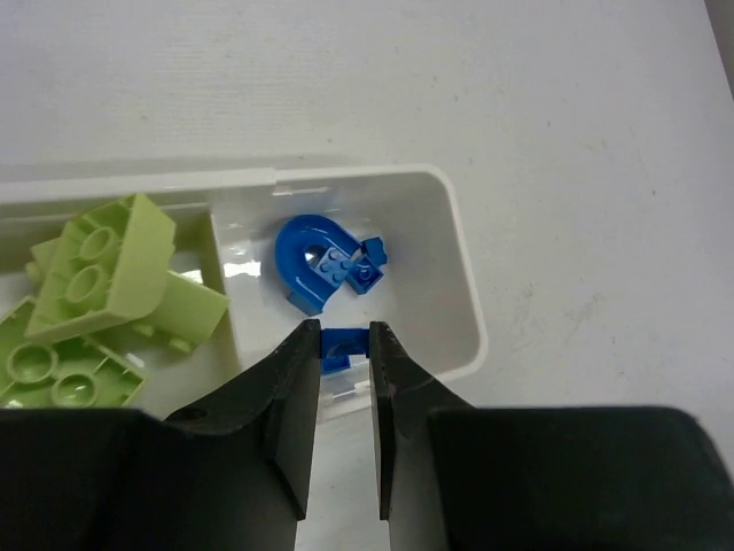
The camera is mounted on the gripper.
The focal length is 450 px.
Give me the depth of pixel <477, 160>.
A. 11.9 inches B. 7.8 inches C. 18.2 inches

A

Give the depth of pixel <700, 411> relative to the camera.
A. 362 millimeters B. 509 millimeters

A

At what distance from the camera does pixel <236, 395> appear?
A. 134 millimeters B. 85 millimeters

B

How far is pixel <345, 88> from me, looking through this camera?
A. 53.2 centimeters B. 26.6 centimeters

B

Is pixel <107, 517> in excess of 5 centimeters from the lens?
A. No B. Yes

A

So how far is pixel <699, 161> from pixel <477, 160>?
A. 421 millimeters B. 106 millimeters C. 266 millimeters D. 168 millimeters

C

